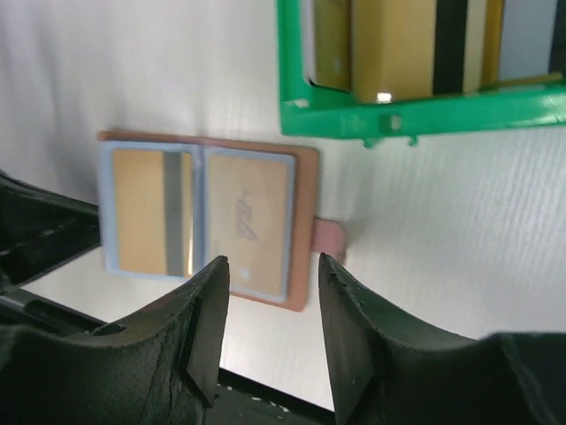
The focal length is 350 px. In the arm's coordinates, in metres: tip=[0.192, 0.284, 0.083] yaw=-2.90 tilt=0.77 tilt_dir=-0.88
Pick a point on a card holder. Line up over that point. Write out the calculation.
Card holder: pixel (304, 221)
Where the gripper would land: (318, 229)
Offset right in the image ≈ -0.007 m
Offset up in the image ≈ 0.005 m
Image right, in the arm's axes = (cos(yaw), sin(yaw)) = (cos(-2.90), sin(-2.90)) = (-0.971, -0.239)
Image up, in the arm's axes = (-sin(yaw), cos(yaw)) = (0.239, -0.971)
Move = offset right * image right + offset up * image up = -0.007 * (-0.971, -0.239) + 0.005 * (0.239, -0.971) = (0.008, -0.003) m
Goal = tip + move = (0.192, 0.284) + (0.008, -0.003) = (0.200, 0.281) m
Distance to move = sqrt(0.008^2 + (-0.003)^2) = 0.009 m
Lined up before moving (within 0.02 m)? 0.009 < 0.02, so yes
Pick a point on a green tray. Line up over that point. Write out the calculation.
Green tray: pixel (416, 113)
Where the gripper would land: (318, 229)
Offset right in the image ≈ 0.053 m
Offset up in the image ≈ 0.060 m
Image right, in the arm's axes = (cos(yaw), sin(yaw)) = (cos(-2.90), sin(-2.90)) = (-0.971, -0.239)
Image up, in the arm's axes = (-sin(yaw), cos(yaw)) = (0.239, -0.971)
Move = offset right * image right + offset up * image up = 0.053 * (-0.971, -0.239) + 0.060 * (0.239, -0.971) = (-0.037, -0.071) m
Goal = tip + move = (0.192, 0.284) + (-0.037, -0.071) = (0.155, 0.213) m
Distance to move = sqrt((-0.037)^2 + (-0.071)^2) = 0.080 m
Lined up before moving (within 0.02 m)? 0.080 >= 0.02, so no
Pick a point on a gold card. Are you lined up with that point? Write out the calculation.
Gold card: pixel (252, 212)
Where the gripper would land: (318, 229)
Offset right in the image ≈ -0.040 m
Offset up in the image ≈ 0.008 m
Image right, in the arm's axes = (cos(yaw), sin(yaw)) = (cos(-2.90), sin(-2.90)) = (-0.971, -0.239)
Image up, in the arm's axes = (-sin(yaw), cos(yaw)) = (0.239, -0.971)
Move = offset right * image right + offset up * image up = -0.040 * (-0.971, -0.239) + 0.008 * (0.239, -0.971) = (0.041, 0.002) m
Goal = tip + move = (0.192, 0.284) + (0.041, 0.002) = (0.233, 0.286) m
Distance to move = sqrt(0.041^2 + 0.002^2) = 0.041 m
Lined up (within 0.02 m)? 0.041 >= 0.02, so no
